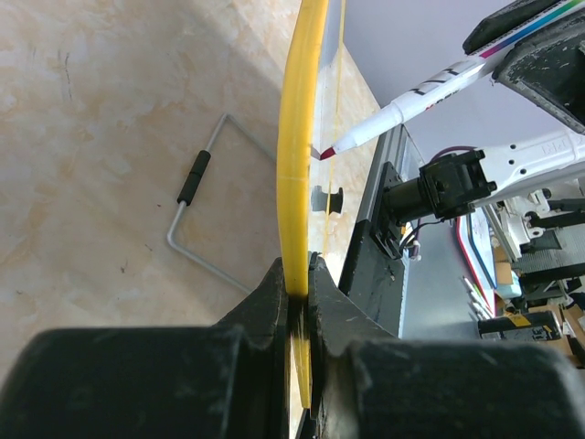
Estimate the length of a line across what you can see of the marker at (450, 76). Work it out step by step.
True size ≈ 1.0 cm
Edges: (445, 68), (459, 91)
Size in the image = √((459 - 445)² + (91 - 68)²) = 27 px
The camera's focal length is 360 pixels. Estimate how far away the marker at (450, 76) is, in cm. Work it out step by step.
Distance = focal length × true size / size in the image = 360 × 1.0 / 27 = 13.3 cm
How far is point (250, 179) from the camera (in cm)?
34.3
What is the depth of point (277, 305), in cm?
9.2
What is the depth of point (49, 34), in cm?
22.9
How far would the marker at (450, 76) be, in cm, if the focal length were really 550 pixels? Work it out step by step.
Distance = focal length × true size / size in the image = 550 × 1.0 / 27 = 20.4 cm
